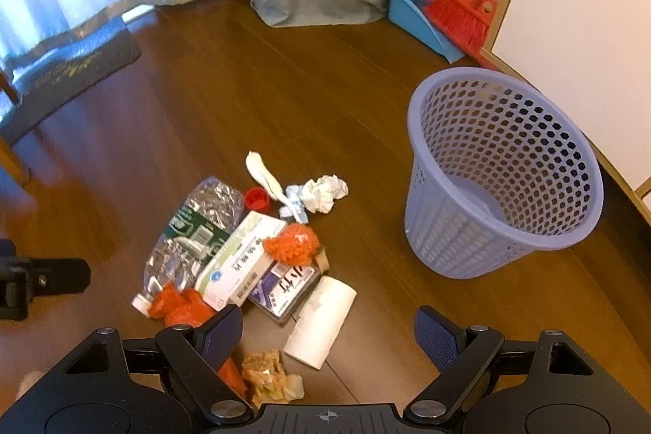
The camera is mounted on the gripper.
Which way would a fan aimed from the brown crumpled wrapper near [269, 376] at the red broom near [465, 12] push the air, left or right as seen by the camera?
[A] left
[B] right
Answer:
[B]
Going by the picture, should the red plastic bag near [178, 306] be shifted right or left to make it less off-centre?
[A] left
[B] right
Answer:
[B]
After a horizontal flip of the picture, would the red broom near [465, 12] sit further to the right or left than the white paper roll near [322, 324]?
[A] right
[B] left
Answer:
[B]
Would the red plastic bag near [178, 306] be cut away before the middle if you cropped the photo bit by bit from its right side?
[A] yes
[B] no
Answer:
[B]
